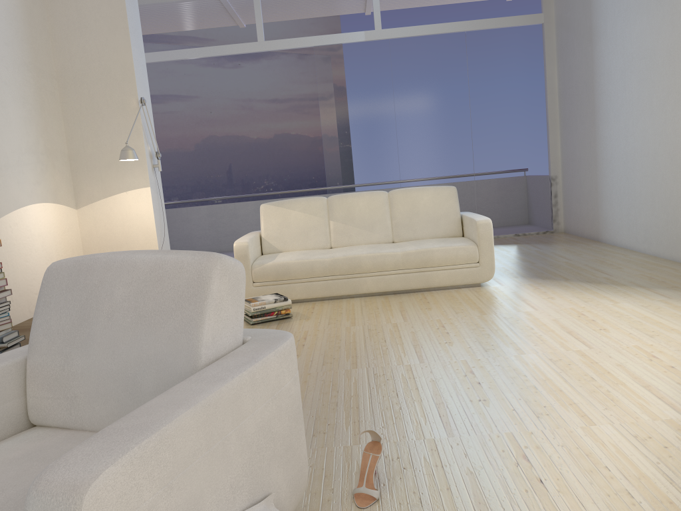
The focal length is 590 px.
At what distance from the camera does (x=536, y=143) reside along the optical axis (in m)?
7.87

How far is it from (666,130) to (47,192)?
5.37 meters

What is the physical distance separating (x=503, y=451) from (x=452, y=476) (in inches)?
10.0

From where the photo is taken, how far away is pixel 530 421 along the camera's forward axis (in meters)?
2.32

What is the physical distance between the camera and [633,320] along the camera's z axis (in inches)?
140

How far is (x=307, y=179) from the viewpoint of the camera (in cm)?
1432

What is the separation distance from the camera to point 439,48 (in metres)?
7.72

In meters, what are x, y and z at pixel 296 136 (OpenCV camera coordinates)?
(-1.04, -2.85, 14.07)

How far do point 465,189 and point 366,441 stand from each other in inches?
241

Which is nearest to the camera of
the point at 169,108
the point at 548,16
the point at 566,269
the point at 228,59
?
the point at 566,269

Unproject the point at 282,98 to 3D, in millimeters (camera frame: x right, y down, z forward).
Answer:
(-1358, -3671, 13766)

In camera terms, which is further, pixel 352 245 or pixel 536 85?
pixel 536 85

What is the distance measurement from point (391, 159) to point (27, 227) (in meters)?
4.68

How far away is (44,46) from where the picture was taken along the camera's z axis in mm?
5140

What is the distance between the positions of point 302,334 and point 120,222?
249cm

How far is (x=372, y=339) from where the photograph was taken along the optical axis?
368 centimetres

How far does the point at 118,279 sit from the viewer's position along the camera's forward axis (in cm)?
166

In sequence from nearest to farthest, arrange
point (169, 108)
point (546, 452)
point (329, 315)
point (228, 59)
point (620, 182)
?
1. point (546, 452)
2. point (329, 315)
3. point (620, 182)
4. point (169, 108)
5. point (228, 59)

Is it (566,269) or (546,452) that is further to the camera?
(566,269)

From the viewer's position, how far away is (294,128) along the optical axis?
14030 millimetres

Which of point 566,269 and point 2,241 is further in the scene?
point 566,269

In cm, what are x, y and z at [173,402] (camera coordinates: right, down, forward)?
(-35, 31, 124)

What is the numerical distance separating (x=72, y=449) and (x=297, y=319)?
3.34m
